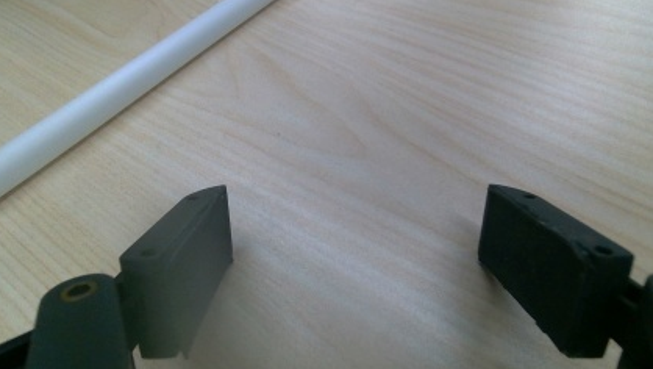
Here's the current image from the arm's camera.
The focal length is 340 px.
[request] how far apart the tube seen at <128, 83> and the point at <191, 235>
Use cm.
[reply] 9.9 cm
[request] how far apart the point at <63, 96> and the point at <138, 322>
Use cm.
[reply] 12.2 cm
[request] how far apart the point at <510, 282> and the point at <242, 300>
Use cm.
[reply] 7.1 cm
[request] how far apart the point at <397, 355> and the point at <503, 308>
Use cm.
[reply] 3.4 cm
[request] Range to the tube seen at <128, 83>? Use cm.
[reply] 13.6 cm
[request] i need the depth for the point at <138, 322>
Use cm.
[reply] 6.1 cm
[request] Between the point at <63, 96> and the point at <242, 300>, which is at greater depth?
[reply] the point at <63, 96>
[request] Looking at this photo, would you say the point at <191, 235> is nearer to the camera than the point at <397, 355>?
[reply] yes
